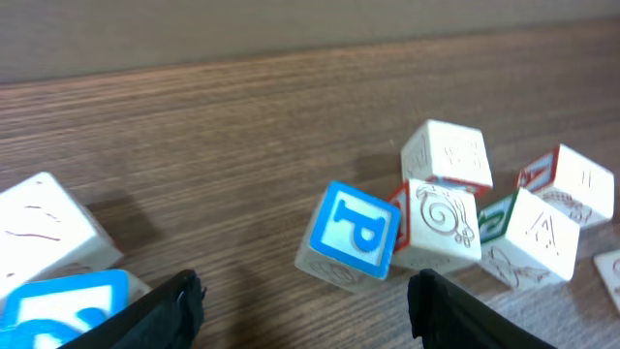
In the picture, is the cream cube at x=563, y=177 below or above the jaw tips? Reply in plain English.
In the picture, the cream cube at x=563, y=177 is above the jaw tips.
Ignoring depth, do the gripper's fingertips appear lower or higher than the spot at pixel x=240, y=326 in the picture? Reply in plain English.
The gripper's fingertips are higher in the picture.
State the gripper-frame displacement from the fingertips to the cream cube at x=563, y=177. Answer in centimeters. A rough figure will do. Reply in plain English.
Reaching the cream cube at x=563, y=177 means the fingers travel 13 centimeters to the right, 0 centimeters up and 7 centimeters forward.
